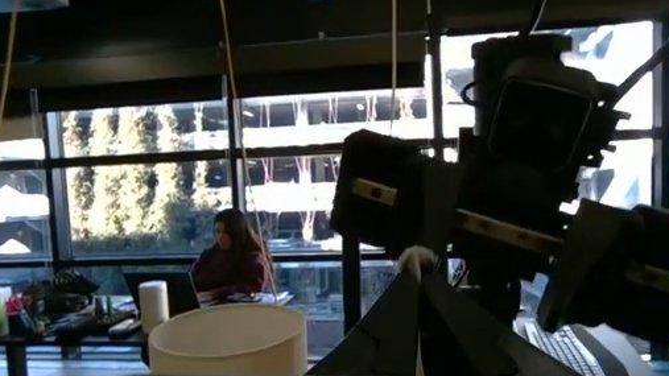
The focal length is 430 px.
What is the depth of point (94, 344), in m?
1.820
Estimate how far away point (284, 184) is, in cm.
336.3
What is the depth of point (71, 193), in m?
3.469
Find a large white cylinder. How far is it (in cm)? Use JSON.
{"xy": [231, 339], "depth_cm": 46.6}
